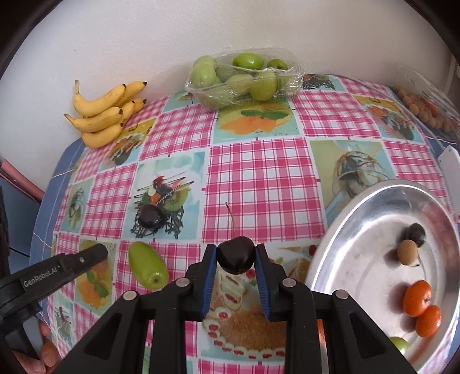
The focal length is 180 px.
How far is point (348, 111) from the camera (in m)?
0.20
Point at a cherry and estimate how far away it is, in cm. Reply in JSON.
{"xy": [236, 255], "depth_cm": 11.4}
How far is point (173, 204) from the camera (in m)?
0.20
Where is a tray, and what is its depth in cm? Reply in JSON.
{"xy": [359, 227], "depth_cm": 13.7}
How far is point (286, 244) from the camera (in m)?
0.16
